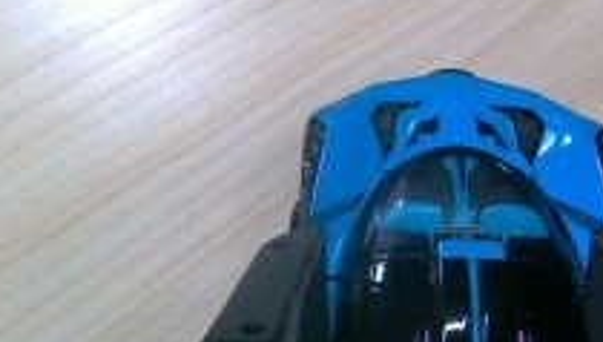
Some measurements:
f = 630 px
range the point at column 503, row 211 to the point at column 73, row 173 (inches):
4.3
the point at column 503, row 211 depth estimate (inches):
4.0
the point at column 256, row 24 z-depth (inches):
7.6
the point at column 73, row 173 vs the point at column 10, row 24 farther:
point at column 10, row 24
